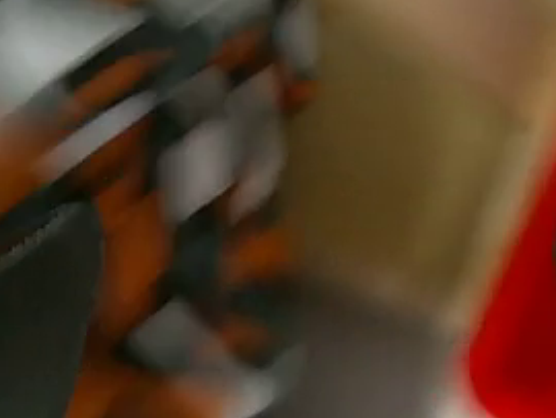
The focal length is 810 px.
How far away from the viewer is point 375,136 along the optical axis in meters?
0.46

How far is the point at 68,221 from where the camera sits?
0.14m

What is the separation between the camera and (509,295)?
31.4 cm

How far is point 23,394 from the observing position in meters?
0.12

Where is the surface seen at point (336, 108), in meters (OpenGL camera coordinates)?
(0.035, 0.063, -0.481)

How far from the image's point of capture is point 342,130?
0.47 meters

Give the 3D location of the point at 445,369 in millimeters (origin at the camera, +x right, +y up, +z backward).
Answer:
(82, -75, -404)

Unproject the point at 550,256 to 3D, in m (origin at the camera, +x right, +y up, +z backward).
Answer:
(0.108, -0.017, -0.322)

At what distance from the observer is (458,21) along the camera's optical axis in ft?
0.98

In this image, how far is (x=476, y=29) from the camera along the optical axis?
311mm

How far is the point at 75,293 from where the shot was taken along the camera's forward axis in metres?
0.14

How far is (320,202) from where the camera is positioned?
1.536ft
